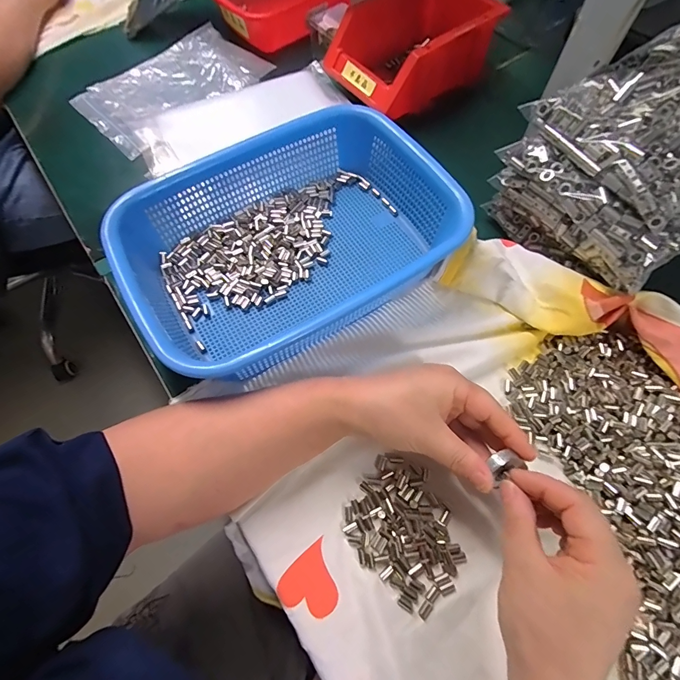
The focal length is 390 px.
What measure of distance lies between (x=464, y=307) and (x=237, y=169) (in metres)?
0.256

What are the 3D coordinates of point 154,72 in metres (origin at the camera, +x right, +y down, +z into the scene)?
(-0.255, -0.368, 0.531)

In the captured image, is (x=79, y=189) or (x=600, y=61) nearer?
(x=600, y=61)

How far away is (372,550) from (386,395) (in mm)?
124

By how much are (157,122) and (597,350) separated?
0.527 metres

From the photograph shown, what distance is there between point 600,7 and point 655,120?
0.318 ft

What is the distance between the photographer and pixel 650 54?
1.039 ft

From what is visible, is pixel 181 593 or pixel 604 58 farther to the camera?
pixel 181 593

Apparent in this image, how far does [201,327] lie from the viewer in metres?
0.362

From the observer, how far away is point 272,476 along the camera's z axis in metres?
0.285

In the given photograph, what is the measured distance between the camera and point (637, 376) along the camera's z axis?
0.329 meters

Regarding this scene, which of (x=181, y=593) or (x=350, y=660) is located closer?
(x=350, y=660)

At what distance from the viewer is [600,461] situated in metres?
0.308

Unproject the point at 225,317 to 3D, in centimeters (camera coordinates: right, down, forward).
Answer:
(-10.9, -2.2, 36.7)

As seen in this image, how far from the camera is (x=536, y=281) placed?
0.354 m

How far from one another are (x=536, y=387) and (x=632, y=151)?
19.4cm

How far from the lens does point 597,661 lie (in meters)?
0.193

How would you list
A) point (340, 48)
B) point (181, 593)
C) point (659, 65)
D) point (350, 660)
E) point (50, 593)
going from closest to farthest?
point (50, 593), point (350, 660), point (659, 65), point (181, 593), point (340, 48)

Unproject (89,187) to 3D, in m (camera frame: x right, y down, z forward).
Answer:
(-0.314, -0.191, 0.485)

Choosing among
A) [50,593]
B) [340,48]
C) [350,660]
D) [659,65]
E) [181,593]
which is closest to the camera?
[50,593]

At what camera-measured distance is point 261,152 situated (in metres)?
0.382

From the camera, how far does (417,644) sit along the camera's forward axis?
26.9 centimetres

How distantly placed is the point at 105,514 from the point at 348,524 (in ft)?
0.544
